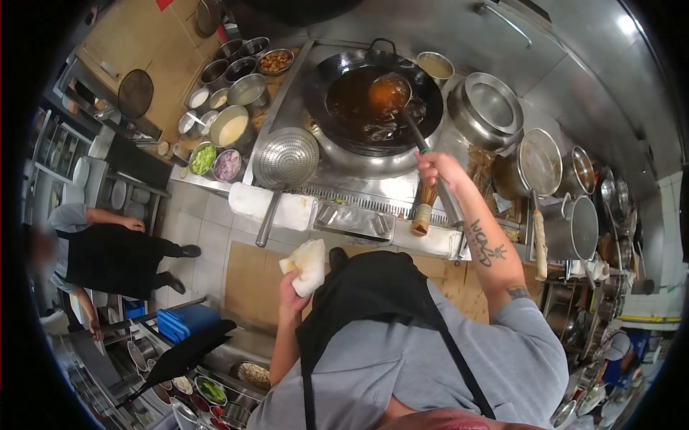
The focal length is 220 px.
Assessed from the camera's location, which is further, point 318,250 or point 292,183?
point 292,183

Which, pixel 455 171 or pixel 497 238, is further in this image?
pixel 455 171

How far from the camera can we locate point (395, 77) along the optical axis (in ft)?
2.096

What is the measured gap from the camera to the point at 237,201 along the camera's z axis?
25.83 inches

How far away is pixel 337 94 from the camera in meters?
0.654

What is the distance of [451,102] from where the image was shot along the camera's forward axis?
81.2cm

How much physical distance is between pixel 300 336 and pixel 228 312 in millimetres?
1314

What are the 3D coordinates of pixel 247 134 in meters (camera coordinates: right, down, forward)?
(-0.426, -0.296, 0.720)

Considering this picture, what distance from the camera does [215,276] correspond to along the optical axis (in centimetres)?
131.7

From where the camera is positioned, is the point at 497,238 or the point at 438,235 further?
the point at 438,235

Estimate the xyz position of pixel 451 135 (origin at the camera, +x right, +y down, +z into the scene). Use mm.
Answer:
(371, -312, 810)

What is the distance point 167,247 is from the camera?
1181 millimetres

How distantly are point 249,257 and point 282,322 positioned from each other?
1.051 meters

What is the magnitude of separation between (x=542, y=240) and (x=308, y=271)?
64.7cm

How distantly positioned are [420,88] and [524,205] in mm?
673

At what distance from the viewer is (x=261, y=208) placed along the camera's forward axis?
2.156 feet

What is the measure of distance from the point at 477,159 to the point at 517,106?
0.350 m

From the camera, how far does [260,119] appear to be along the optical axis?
756mm

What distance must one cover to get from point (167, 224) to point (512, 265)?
2.037m

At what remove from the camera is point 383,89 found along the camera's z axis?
0.649 metres

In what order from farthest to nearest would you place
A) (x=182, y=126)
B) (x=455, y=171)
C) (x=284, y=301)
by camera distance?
1. (x=182, y=126)
2. (x=284, y=301)
3. (x=455, y=171)

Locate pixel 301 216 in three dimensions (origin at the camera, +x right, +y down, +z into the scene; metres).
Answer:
(-0.183, 0.015, 0.669)

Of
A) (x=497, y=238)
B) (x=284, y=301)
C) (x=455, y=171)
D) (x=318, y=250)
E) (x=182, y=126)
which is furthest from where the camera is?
(x=182, y=126)
